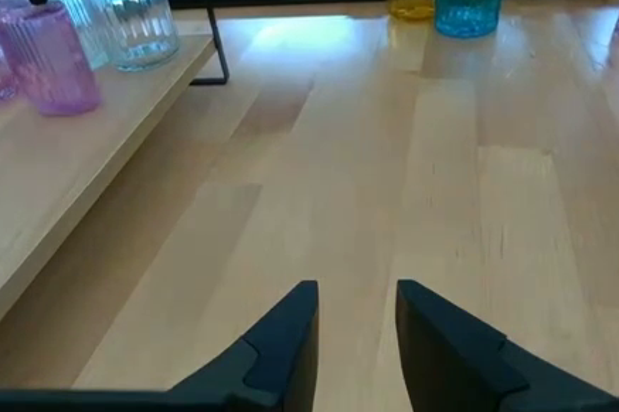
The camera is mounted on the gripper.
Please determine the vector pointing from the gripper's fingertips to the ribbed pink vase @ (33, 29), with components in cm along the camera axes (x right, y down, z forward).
(-19.4, -14.4, 19.0)

